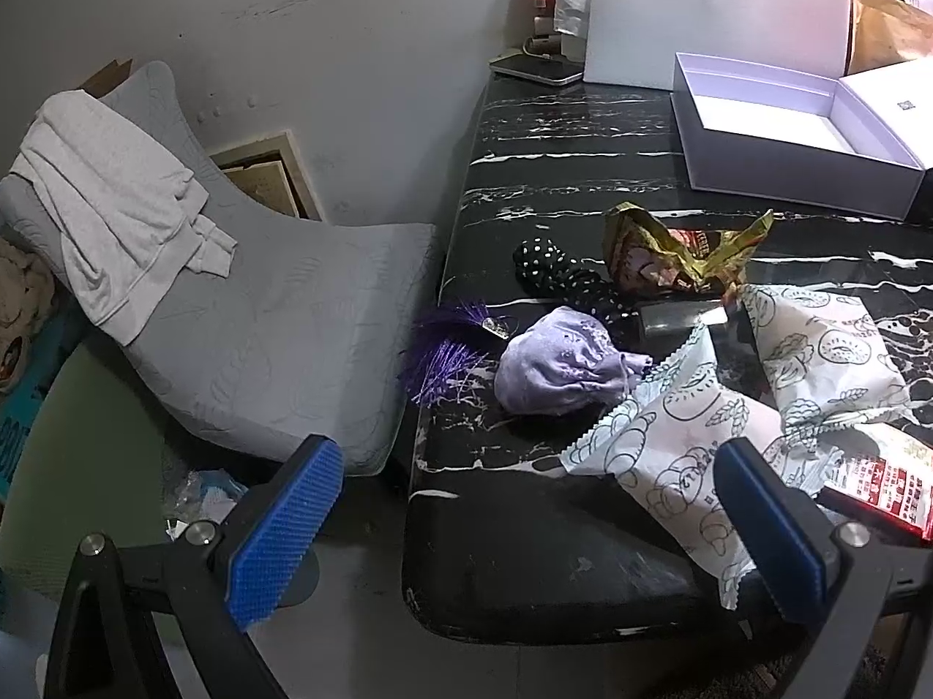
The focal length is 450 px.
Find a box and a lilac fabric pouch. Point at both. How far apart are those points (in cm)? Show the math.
Box: pixel (853, 145), depth ≈ 40.4 cm
Lilac fabric pouch: pixel (564, 365), depth ≈ 20.2 cm
Gap in the image plane ≈ 42.4 cm
Depth gap = 40.4 - 20.2 = 20.2 cm
Total distance = sqrt(gap in the image plane^2 + depth gap^2) = sqrt(42.4^2 + 20.2^2) = 47.0 cm
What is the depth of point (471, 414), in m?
0.233
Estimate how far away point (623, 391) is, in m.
0.193
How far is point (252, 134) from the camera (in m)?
0.790
